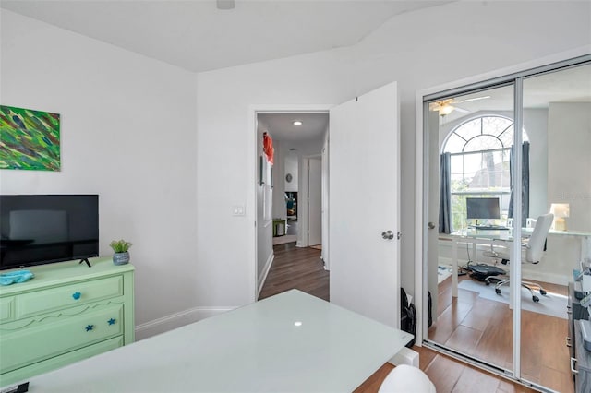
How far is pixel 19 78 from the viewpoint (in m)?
1.81

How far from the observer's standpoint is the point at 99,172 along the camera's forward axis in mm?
2117

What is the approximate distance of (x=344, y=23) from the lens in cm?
218

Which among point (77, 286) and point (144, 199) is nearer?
point (77, 286)

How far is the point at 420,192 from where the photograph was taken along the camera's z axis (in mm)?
2176

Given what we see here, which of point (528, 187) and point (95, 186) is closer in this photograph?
point (528, 187)

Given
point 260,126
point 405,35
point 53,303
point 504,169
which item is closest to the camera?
point 53,303

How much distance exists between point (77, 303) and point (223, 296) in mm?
1247

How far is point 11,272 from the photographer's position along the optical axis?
65.2 inches

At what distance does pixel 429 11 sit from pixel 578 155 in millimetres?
1440

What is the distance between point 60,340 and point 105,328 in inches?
8.8

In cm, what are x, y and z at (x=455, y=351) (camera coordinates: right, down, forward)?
(121, 118, 204)

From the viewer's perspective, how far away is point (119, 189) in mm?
2221

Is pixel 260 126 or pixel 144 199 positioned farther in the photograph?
pixel 260 126

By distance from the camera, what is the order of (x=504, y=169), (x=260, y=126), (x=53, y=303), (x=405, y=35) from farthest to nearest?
(x=260, y=126), (x=405, y=35), (x=504, y=169), (x=53, y=303)

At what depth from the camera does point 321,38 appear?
2.36m

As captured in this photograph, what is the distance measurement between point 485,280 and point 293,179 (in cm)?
561

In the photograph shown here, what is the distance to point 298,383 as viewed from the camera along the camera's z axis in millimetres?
794

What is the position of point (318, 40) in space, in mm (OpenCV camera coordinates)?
(201, -1390, 2387)

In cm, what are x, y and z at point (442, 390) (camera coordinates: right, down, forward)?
(92, 121, 167)

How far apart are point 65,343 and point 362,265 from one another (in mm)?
2065

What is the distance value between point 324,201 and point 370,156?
2836 mm

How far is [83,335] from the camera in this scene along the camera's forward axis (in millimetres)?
1674
